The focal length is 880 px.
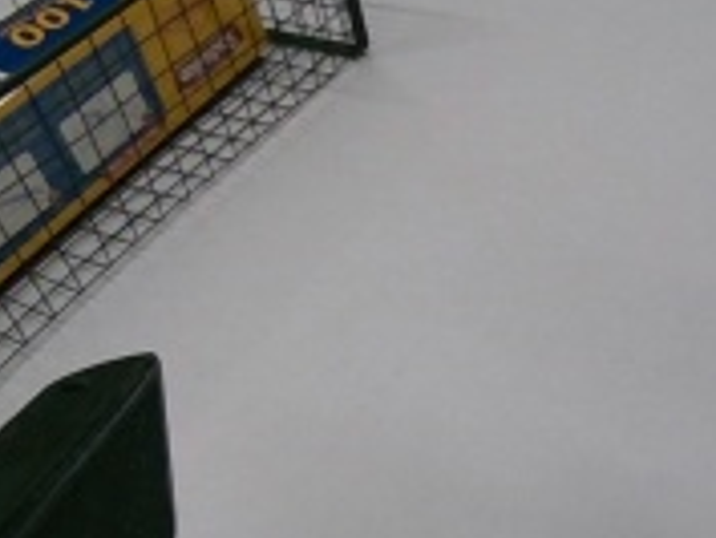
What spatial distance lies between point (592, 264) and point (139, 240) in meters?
0.162

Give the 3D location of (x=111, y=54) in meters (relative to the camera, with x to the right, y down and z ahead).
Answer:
(-0.088, -0.077, 0.333)

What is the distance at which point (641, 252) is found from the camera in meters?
0.271

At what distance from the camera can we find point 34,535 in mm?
66

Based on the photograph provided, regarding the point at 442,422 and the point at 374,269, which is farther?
the point at 374,269

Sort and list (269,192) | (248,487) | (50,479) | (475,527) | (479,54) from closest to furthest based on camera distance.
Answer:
(50,479), (475,527), (248,487), (269,192), (479,54)

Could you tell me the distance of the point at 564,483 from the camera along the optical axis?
21.9 centimetres

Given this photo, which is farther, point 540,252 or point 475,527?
point 540,252

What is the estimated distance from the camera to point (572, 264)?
0.897 feet

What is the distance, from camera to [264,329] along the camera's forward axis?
282mm

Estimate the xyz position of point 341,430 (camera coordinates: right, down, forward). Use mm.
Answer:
(-4, 46, 246)

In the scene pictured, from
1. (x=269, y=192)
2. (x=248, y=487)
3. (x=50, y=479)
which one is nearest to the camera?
(x=50, y=479)

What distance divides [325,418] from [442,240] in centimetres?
7.8

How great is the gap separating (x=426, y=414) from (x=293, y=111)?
17.0cm

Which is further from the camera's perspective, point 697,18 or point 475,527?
point 697,18

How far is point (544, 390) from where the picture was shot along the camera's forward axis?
0.241 meters

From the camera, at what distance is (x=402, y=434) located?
240mm

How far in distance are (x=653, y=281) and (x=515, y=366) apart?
0.052m

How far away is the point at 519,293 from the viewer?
10.58 inches

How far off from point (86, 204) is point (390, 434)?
0.544ft

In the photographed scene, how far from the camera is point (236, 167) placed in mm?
348

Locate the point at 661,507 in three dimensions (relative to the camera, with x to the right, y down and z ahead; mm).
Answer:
(75, 59, 208)

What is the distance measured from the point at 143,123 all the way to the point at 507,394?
0.190 meters
